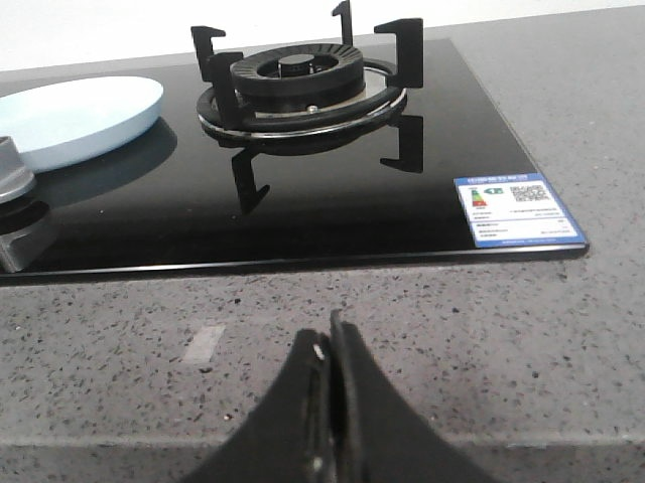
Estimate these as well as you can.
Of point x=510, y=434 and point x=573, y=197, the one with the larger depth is point x=573, y=197.
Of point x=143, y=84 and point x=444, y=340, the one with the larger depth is point x=143, y=84.
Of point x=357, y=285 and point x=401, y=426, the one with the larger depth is point x=357, y=285.
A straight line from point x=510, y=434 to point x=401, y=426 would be 9.5 centimetres long.
